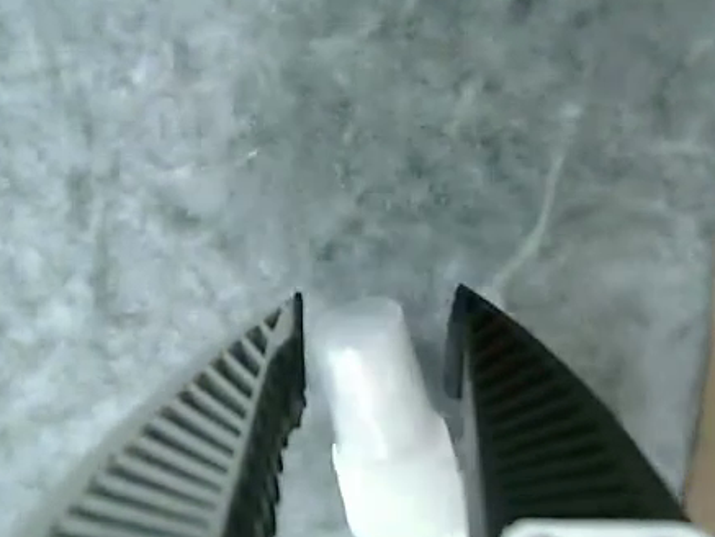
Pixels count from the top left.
[request] Compute the norm of the vector from the spot at (383, 203) to the spot at (59, 167).
(1) 12.5 centimeters
(2) 6.0 centimeters
[reply] (2)
[request] Give me the depth of the spot at (197, 469).
(1) 9.5 centimeters
(2) 6.5 centimeters
[reply] (1)
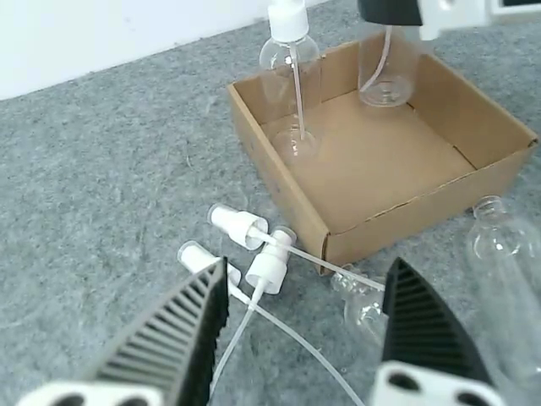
[request] Compute the norm of the vector from the spot at (175, 63) to the spot at (369, 309).
(1) 30.9 centimeters
(2) 66.1 centimeters
(3) 14.5 centimeters
[reply] (1)
[request] Give me the depth of the spot at (175, 63).
(1) 23.6 centimeters
(2) 65.6 centimeters
(3) 39.4 centimeters
[reply] (3)
